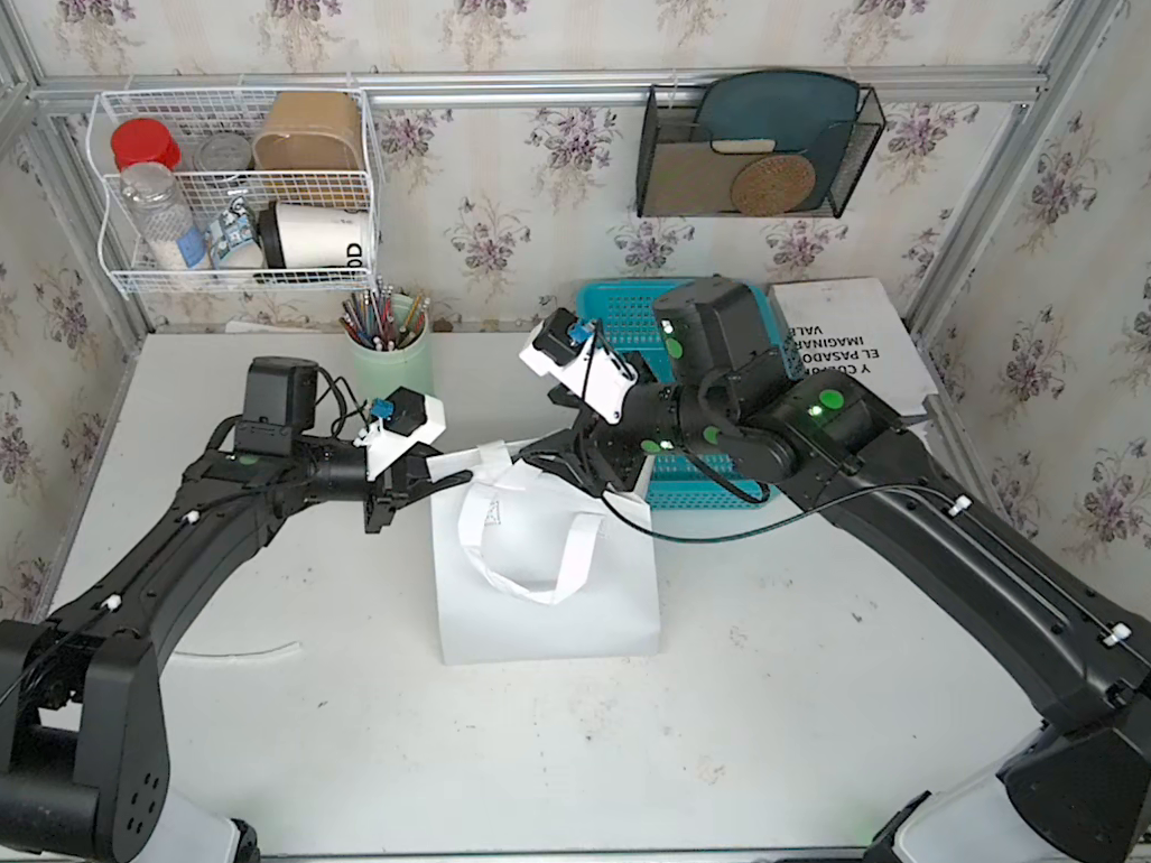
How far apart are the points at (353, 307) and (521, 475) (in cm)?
42.9
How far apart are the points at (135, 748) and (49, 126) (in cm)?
81.2
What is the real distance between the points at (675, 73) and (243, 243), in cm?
54.0
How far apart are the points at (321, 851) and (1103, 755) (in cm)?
65.5
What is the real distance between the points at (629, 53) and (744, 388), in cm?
58.8
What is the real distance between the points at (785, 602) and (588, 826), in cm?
33.4
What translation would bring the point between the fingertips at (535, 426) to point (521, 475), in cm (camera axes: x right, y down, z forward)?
-1.2, 4.2, -1.8
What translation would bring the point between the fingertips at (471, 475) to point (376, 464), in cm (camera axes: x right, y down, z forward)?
-8.3, -1.5, -6.1
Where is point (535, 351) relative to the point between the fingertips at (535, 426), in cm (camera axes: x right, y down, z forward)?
-0.4, -5.9, -10.2
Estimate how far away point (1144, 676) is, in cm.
41.7
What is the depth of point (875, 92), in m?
0.946
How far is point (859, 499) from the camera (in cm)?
48.5
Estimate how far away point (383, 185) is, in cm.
107.6
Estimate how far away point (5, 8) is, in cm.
88.5
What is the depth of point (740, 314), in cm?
54.0
